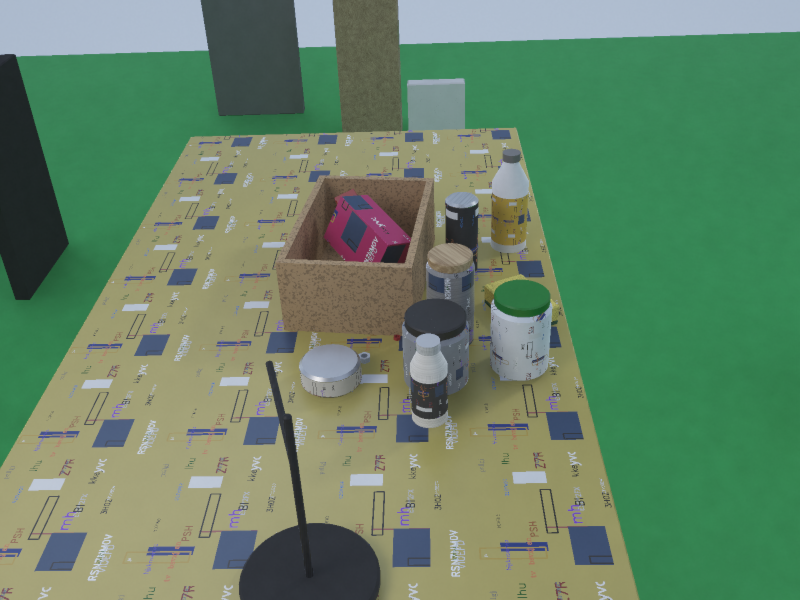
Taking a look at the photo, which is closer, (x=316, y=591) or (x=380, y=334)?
(x=316, y=591)

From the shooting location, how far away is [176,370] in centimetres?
122.7

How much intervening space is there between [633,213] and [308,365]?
2592mm

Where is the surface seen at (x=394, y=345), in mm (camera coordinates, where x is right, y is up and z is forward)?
(-8, -67, 1259)

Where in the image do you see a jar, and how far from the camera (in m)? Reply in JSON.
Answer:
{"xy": [520, 330], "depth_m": 1.124}

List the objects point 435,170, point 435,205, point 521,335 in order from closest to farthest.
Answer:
point 521,335
point 435,205
point 435,170

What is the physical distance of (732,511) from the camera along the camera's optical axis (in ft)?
6.99

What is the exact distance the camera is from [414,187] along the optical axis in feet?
4.79

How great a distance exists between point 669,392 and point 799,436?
36.5 cm

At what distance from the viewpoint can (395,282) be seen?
1.23 metres

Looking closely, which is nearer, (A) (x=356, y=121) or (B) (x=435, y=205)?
(B) (x=435, y=205)

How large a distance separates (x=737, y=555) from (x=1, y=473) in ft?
5.43

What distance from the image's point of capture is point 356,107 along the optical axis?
4.06 meters

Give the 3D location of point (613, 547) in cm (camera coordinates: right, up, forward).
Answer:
(23.3, -27.0, 93.0)

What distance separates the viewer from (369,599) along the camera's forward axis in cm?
86.9

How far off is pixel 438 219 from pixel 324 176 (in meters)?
0.24

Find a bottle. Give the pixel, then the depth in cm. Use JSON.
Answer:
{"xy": [429, 383], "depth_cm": 106.4}

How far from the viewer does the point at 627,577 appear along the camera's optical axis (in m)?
0.90

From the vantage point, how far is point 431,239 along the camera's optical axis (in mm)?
1466
